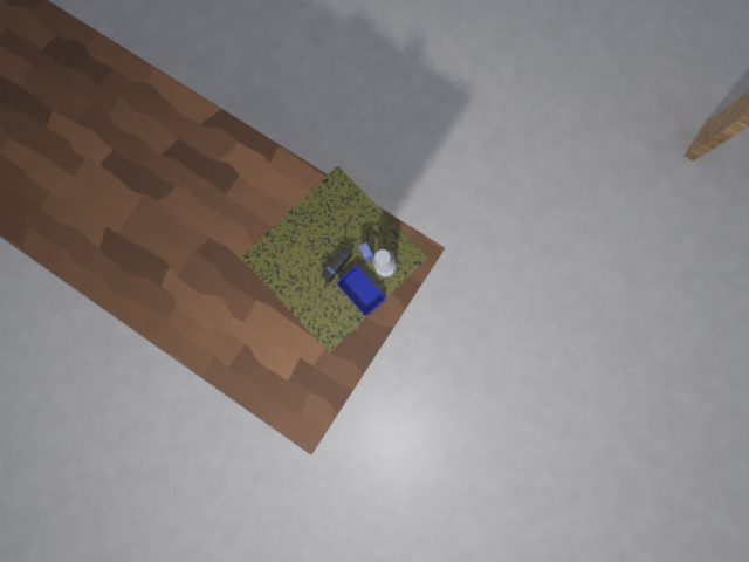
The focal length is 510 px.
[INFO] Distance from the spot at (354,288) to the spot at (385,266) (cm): 14.7 cm
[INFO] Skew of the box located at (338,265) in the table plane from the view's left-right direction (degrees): 50 degrees
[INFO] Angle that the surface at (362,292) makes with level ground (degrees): 0 degrees
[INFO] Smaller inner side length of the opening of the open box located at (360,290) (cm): 5.8 cm
